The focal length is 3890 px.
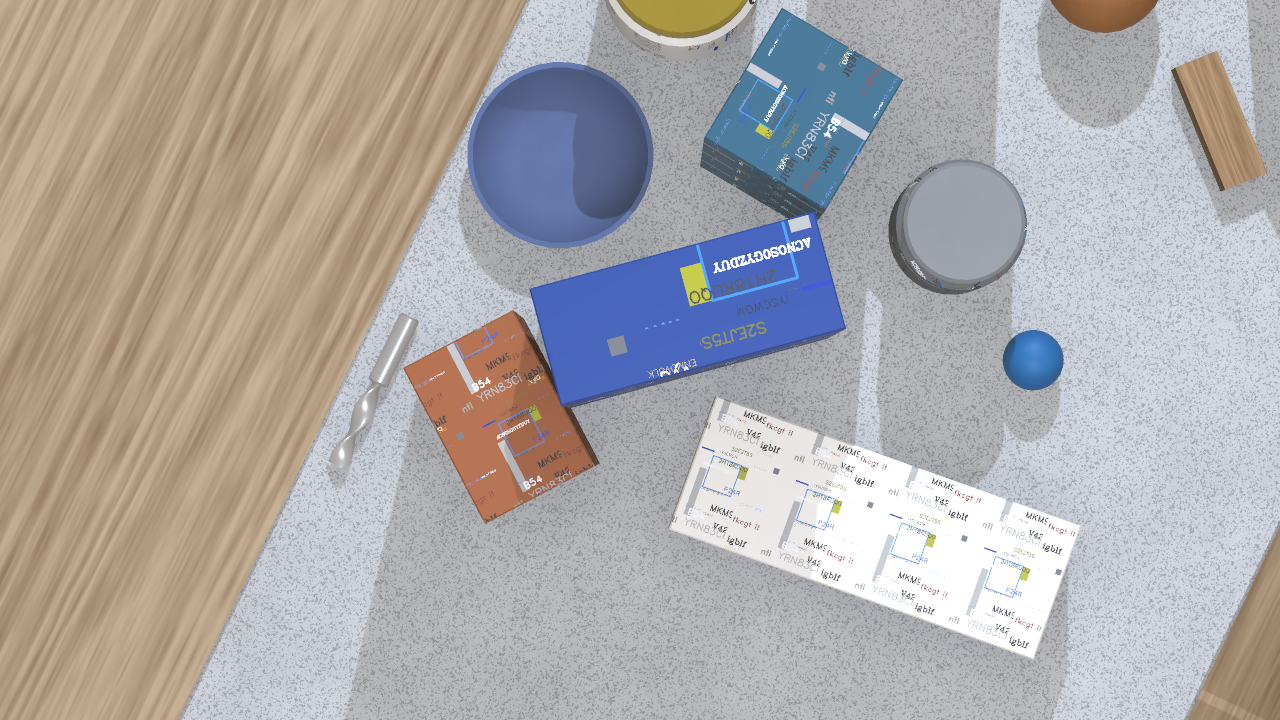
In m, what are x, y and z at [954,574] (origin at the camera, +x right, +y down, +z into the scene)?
(0.169, 0.116, 2.095)

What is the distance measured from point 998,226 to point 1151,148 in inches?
5.67

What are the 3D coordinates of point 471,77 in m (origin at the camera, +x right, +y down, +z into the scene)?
(-0.125, -0.210, 2.893)

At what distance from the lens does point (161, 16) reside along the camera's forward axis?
2895mm

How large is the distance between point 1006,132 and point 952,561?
0.249m

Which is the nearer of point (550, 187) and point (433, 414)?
point (433, 414)

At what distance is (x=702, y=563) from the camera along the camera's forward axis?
7.100 ft

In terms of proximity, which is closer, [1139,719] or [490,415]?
[490,415]

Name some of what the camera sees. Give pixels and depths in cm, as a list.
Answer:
- ball (1033, 360): 213.1 cm

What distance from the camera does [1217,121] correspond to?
2.148 meters

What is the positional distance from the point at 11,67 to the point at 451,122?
1.083 ft

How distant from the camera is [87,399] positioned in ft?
9.483

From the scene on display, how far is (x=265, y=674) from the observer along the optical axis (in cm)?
216.4

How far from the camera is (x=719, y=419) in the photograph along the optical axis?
2.097 m

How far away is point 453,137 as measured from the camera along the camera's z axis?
9.488 ft

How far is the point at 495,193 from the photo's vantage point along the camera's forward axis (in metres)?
2.154

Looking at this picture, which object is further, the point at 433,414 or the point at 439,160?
the point at 439,160

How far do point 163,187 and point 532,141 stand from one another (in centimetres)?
78.5
